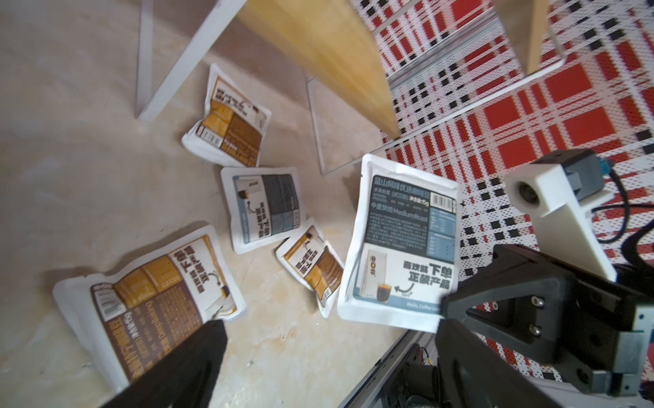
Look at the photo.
What's the z-distance of the brown bag at pixel (152, 293) from the camera? I need it in mm. Answer: 181 mm
Is the brown bag at pixel (152, 293) located on the left relative to the gripper in this image? (yes/no) Answer: yes
